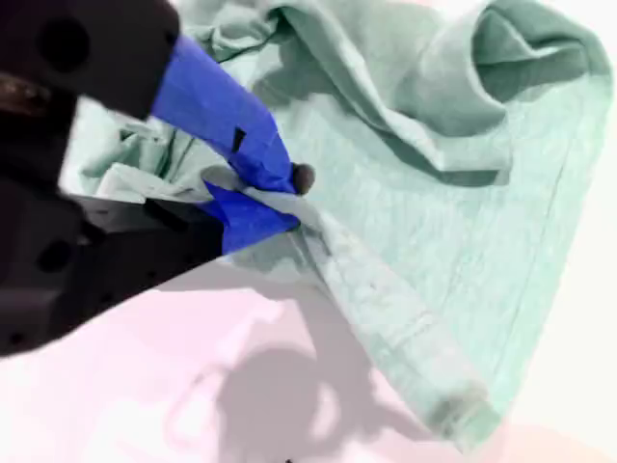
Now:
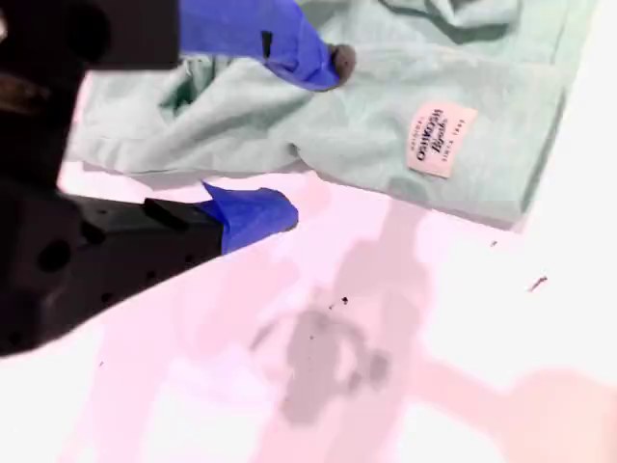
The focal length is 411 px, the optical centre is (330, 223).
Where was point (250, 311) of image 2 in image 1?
[186, 433]
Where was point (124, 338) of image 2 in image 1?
[34, 439]
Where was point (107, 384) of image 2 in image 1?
out of view
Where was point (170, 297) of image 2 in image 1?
[94, 398]
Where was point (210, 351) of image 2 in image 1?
out of view
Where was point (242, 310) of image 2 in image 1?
[177, 430]
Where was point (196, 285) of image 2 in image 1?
[127, 389]
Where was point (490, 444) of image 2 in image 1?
out of view
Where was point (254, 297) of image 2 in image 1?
[194, 416]
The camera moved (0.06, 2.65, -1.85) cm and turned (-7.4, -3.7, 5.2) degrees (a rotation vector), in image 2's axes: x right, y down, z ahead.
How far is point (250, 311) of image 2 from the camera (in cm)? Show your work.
In image 1: (186, 433)
Lens distortion: too large to triangulate
Depth ≈ 19.8 cm
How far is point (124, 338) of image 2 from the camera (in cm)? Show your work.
In image 1: (34, 439)
Lens distortion: too large to triangulate
Depth ≈ 25.8 cm
